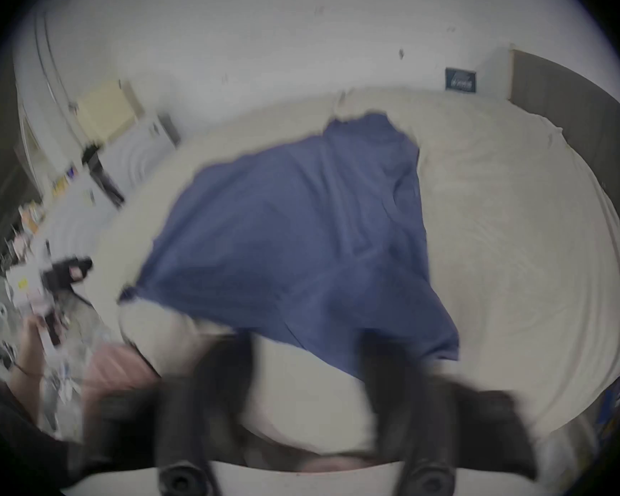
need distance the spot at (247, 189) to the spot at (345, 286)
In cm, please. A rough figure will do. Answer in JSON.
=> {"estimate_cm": 32}
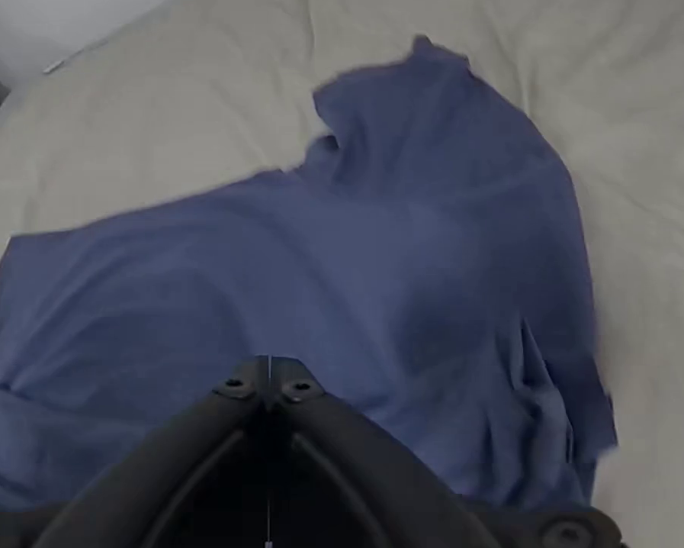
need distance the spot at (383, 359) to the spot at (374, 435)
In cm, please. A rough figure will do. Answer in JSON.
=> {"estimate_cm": 16}
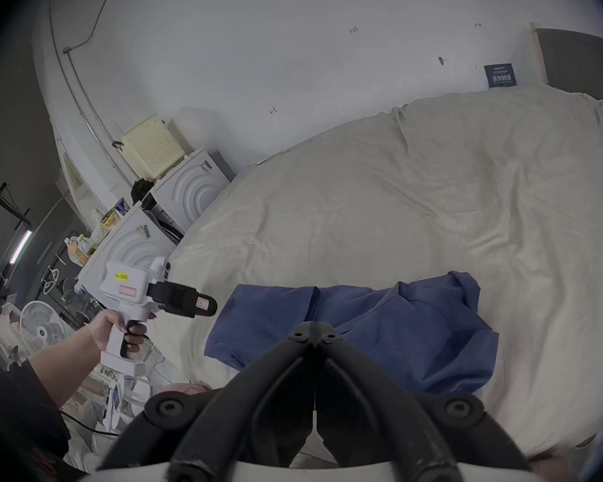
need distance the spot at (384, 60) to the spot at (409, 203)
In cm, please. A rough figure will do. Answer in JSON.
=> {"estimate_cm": 88}
